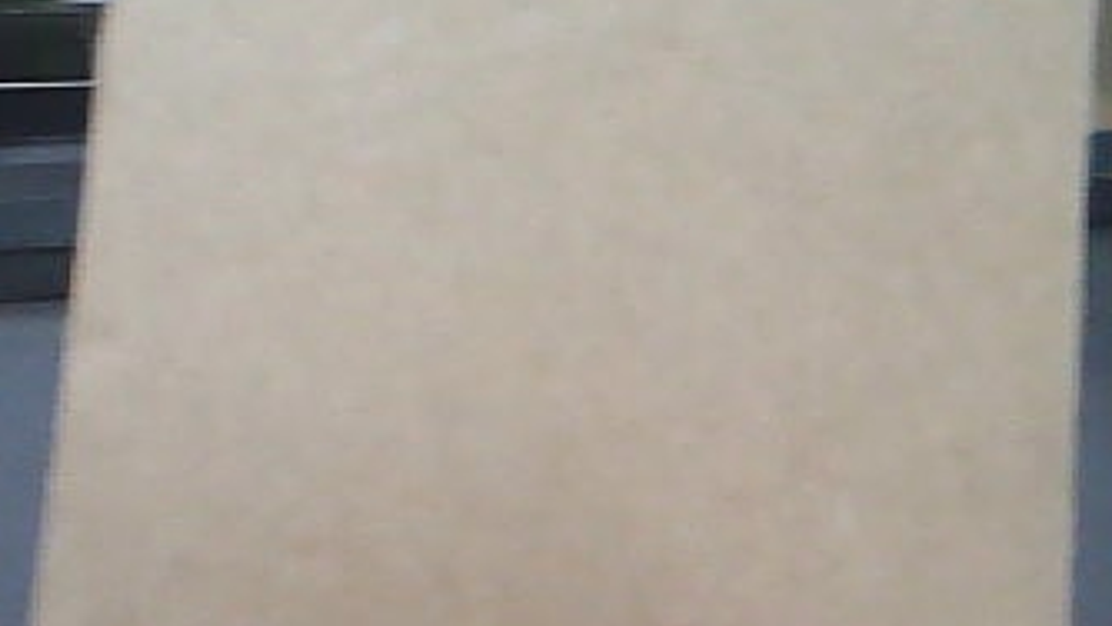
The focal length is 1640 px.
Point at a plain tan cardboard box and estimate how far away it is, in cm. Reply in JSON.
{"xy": [560, 501], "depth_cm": 10.7}
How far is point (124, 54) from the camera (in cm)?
9.4
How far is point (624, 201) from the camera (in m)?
0.108
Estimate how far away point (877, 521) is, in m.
0.103
